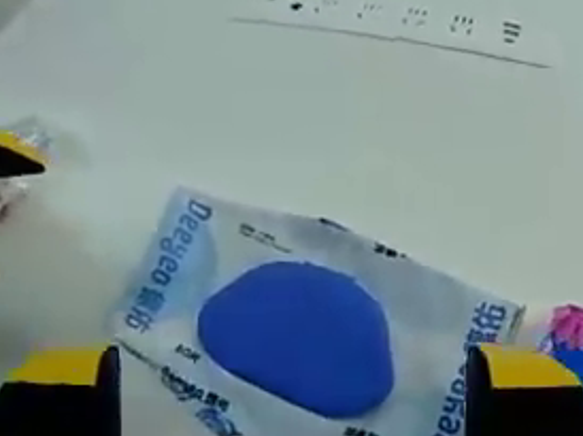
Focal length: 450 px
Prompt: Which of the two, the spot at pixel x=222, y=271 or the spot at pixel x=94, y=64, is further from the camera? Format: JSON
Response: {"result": "spot at pixel x=94, y=64"}

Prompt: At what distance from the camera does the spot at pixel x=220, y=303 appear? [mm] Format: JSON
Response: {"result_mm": 252}

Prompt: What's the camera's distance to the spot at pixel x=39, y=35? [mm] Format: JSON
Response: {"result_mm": 512}

